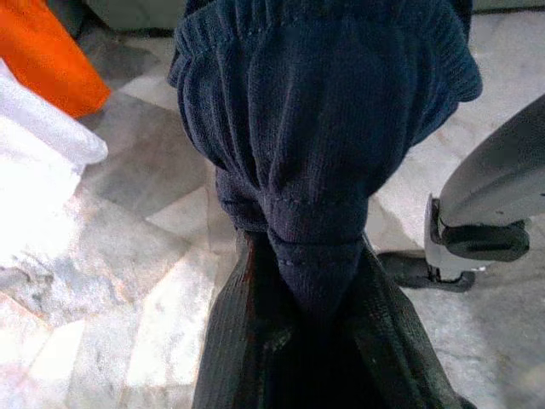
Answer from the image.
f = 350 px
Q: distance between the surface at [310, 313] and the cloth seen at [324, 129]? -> around 3.3 cm
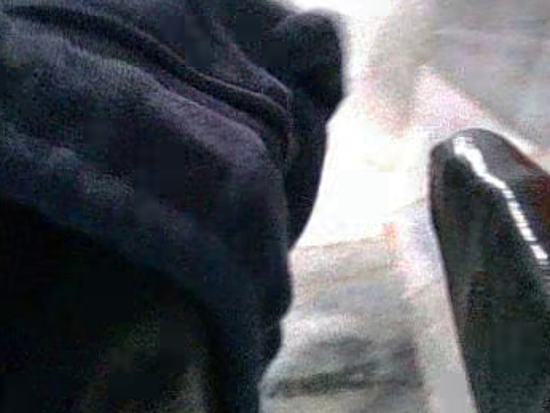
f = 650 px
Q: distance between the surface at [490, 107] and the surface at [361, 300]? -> around 26.8 cm
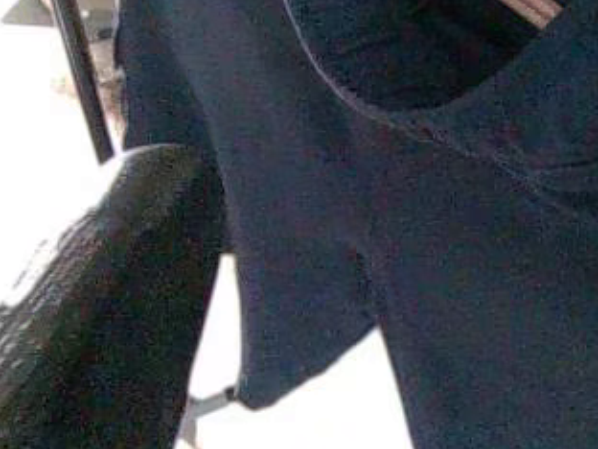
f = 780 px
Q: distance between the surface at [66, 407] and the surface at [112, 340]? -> around 0.8 cm
